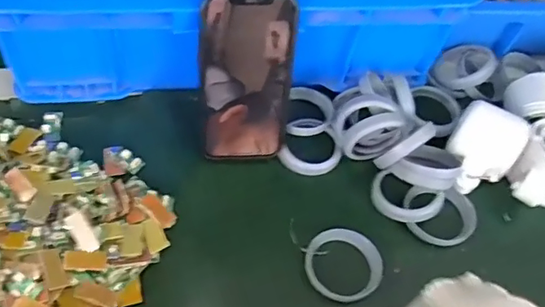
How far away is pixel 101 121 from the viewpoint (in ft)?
1.576

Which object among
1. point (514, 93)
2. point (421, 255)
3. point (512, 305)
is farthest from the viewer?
point (514, 93)

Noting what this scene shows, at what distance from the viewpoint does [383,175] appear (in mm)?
467

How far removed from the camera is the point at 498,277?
454mm

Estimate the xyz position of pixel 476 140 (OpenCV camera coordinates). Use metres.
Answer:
(0.178, -0.012, 0.473)

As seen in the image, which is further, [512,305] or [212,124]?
[212,124]

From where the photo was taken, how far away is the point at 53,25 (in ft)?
1.330

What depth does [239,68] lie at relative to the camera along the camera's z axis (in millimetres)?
428

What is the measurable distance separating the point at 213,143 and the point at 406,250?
187 millimetres

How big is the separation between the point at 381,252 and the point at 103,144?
10.41 inches

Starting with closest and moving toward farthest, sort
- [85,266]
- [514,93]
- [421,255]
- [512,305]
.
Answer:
[512,305] → [85,266] → [421,255] → [514,93]

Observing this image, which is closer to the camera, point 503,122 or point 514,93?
point 503,122

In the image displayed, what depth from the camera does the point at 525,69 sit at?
1.921ft

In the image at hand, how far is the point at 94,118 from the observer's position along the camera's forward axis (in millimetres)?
480

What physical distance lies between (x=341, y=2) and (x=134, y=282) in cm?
27.9

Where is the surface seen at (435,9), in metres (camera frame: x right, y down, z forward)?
(0.140, -0.125, 0.466)

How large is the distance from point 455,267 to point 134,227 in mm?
268

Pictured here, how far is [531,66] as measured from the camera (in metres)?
0.580

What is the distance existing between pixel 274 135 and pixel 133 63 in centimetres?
14.6

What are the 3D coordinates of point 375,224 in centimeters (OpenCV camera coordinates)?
(8.7, 6.0, 45.3)

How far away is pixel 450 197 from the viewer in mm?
475

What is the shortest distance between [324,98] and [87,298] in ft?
0.931
